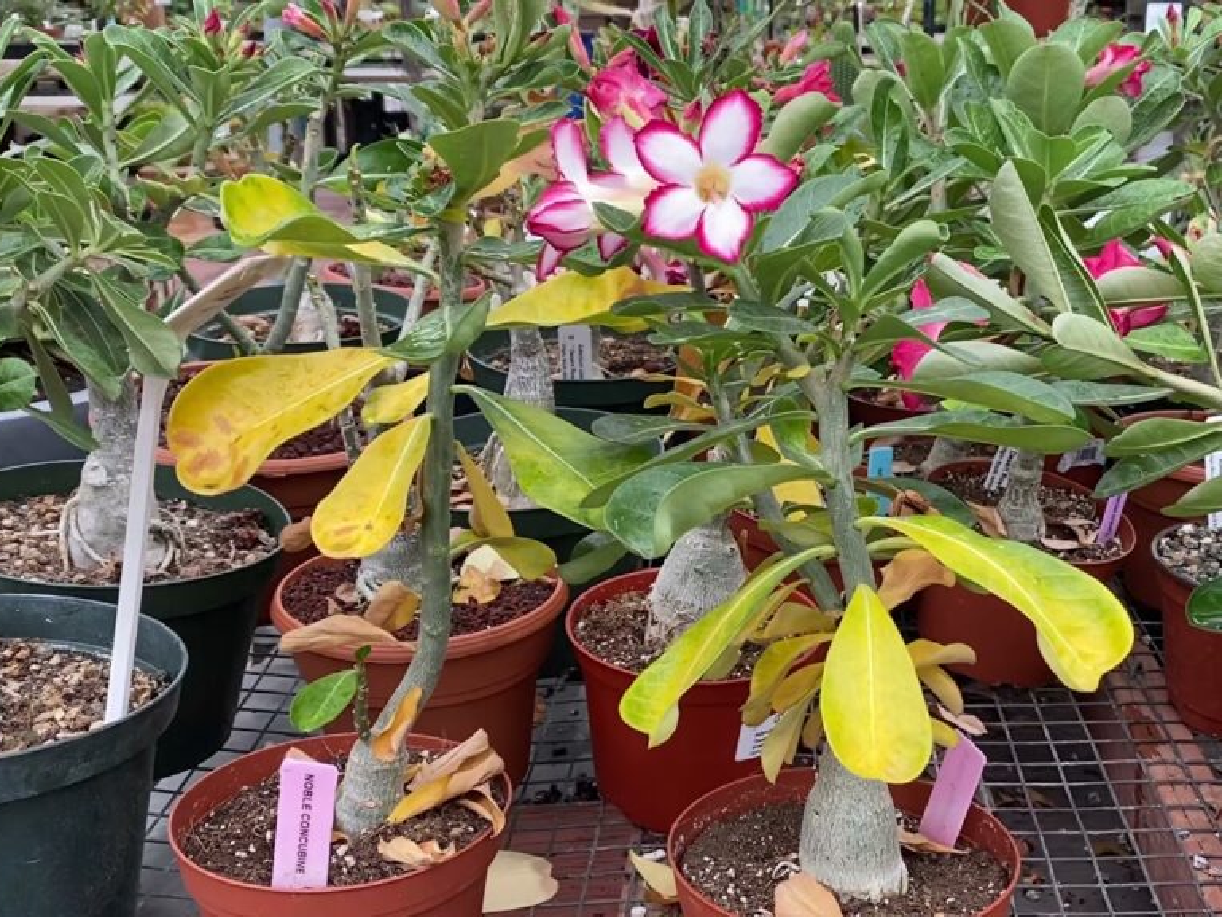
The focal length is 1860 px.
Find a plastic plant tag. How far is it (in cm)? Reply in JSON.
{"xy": [304, 823], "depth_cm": 86.3}
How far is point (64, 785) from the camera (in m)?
0.889
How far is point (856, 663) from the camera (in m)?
0.742
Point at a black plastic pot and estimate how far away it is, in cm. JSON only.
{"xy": [269, 306], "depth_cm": 173.7}
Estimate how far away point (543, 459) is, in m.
0.806
